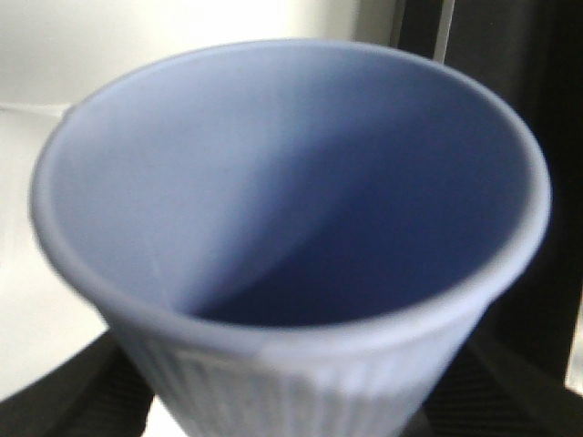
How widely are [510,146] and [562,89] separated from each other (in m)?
0.27

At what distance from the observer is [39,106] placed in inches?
13.83

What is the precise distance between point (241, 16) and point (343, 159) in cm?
25.4

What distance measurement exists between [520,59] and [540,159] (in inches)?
10.75

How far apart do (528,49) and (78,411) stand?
337mm

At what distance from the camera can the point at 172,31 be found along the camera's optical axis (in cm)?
34.1

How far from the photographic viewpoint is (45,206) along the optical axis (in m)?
0.07

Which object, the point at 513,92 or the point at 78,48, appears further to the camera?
the point at 78,48

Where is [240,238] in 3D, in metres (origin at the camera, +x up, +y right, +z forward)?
(-0.009, -0.017, 0.135)

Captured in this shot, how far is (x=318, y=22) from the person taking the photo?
1.106 feet

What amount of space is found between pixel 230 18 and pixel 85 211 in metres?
0.29

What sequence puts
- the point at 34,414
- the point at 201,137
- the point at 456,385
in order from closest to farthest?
the point at 34,414
the point at 456,385
the point at 201,137

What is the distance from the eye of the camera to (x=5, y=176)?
1.173 ft

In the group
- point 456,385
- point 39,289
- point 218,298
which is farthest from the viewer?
point 39,289

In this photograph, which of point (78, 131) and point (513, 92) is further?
point (513, 92)

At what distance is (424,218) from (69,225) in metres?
0.08

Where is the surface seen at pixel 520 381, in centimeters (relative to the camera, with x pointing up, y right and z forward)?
(-3.0, 3.9, 7.8)

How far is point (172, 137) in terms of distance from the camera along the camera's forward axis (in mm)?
108

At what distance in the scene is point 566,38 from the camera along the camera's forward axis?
1.002ft

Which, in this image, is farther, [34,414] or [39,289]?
[39,289]

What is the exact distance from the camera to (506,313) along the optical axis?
1.062ft

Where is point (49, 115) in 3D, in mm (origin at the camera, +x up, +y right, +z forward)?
(73, -192, 351)

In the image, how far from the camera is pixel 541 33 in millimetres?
307
